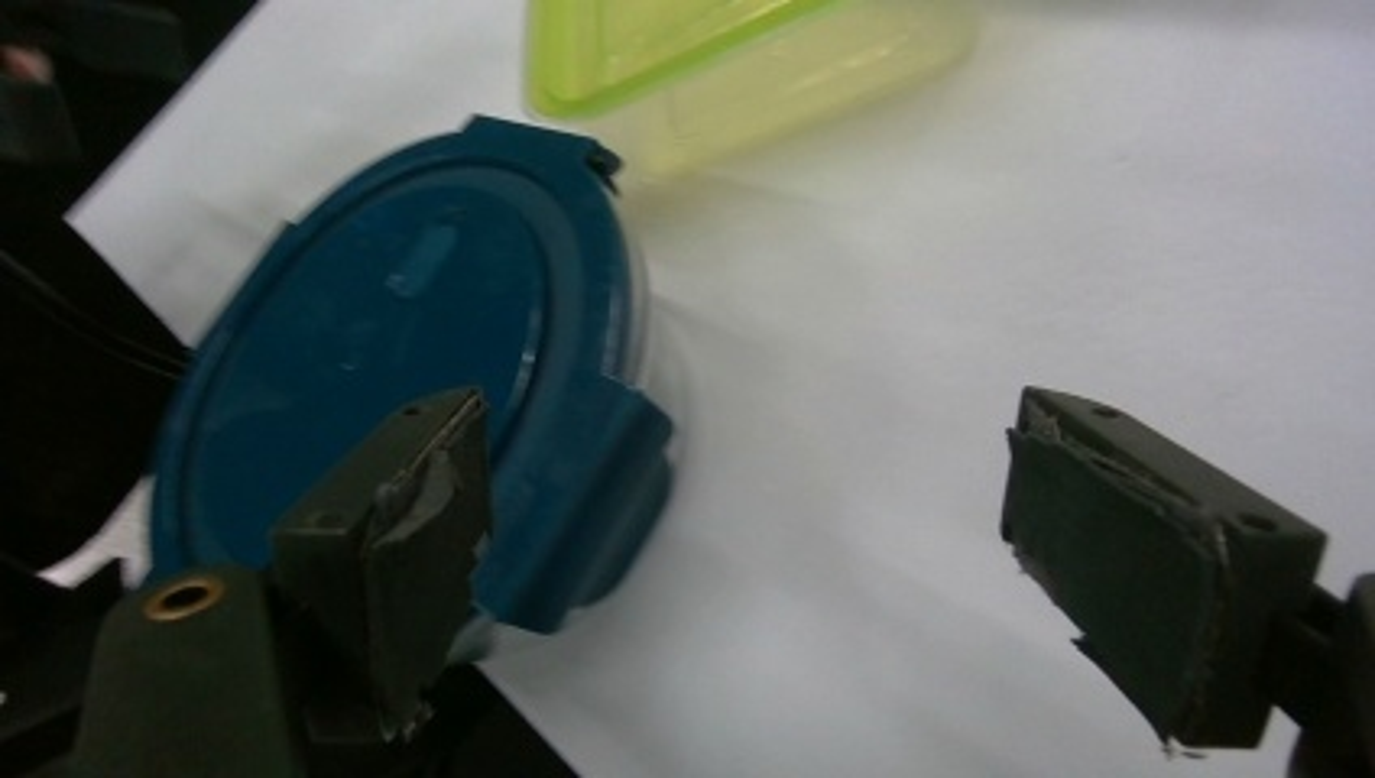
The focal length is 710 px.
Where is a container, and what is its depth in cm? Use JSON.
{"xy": [685, 76], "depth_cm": 20.2}
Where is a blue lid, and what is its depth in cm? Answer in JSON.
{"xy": [445, 283], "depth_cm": 17.4}
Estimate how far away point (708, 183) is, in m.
0.246
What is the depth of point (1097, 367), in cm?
16.8
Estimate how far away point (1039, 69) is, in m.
0.208
